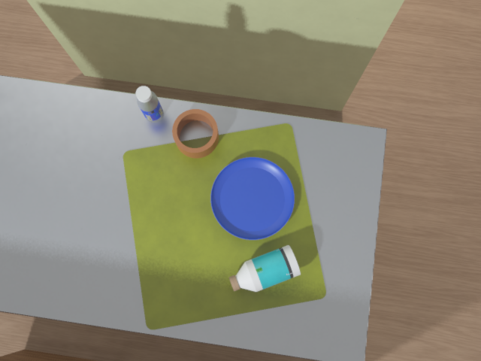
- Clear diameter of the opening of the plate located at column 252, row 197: 173 mm
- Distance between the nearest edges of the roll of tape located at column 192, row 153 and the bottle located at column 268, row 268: 243 mm
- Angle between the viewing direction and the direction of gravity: 11 deg
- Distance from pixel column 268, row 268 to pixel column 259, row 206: 144 mm
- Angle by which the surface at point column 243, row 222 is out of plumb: 90 deg
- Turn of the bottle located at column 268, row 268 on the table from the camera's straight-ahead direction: 71 deg
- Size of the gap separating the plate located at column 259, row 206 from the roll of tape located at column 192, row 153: 48 mm
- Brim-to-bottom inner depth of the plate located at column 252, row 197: 14 mm
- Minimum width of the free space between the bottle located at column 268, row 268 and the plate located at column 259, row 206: 32 mm
